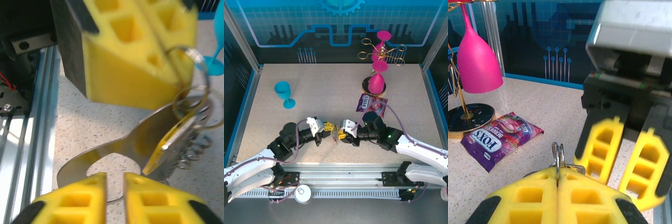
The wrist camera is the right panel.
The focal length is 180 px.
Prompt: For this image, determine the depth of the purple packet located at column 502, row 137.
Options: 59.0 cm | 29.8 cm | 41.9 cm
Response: 41.9 cm

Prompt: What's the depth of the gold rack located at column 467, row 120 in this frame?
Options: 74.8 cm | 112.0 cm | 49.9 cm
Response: 49.9 cm

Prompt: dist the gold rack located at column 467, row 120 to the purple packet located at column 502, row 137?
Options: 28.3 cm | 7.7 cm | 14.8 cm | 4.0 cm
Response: 14.8 cm

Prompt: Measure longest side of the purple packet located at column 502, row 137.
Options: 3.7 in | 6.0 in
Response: 6.0 in

